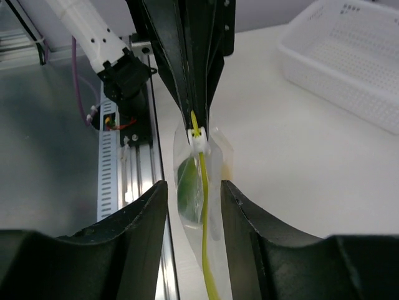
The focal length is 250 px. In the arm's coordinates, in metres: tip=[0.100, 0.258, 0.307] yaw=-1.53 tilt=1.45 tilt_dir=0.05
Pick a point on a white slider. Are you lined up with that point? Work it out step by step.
White slider: pixel (197, 139)
Going straight down, the gripper lands at: (204, 264)
Offset right in the image ~ 0.004 m
Offset up in the image ~ 0.019 m
Image right, in the arm's axes = (cos(yaw), sin(yaw)) = (cos(-1.53), sin(-1.53)) = (0.041, -0.999)
Image up, in the arm's axes = (-sin(yaw), cos(yaw)) = (0.999, 0.041)
Move = offset right * image right + offset up * image up = 0.004 * (0.041, -0.999) + 0.019 * (0.999, 0.041) = (0.019, -0.003) m
Goal = tip + move = (0.100, 0.258) + (0.019, -0.003) = (0.119, 0.255) m
Length of the move = sqrt(0.019**2 + (-0.003)**2) = 0.019 m
Lined up (within 0.02 m)? 0.019 < 0.02, so yes
